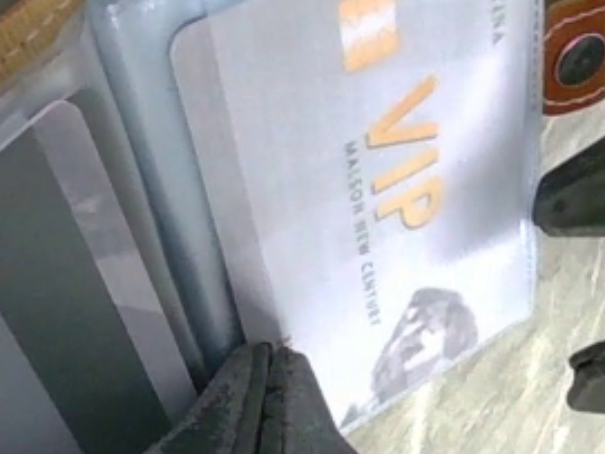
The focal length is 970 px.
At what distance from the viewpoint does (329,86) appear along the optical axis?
128 mm

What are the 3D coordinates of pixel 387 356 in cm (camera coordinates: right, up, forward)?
(1.5, -2.2, 16.5)

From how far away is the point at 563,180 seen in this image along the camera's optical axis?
0.157 metres

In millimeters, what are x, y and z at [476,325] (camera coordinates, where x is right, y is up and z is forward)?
(32, -18, 175)

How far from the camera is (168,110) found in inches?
4.51

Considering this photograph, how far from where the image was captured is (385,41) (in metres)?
0.131

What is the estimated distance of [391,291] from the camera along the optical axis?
15.7cm

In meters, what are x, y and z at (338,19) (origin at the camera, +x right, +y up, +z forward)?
(0.005, 0.026, 0.124)

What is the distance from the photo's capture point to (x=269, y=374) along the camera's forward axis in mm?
130

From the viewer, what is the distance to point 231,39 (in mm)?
116

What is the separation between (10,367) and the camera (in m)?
0.106

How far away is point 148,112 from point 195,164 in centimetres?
1.2

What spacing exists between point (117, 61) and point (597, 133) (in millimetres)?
150

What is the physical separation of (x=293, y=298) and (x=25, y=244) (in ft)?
0.166

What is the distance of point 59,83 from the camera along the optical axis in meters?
0.102

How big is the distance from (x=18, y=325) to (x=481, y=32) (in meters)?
0.078
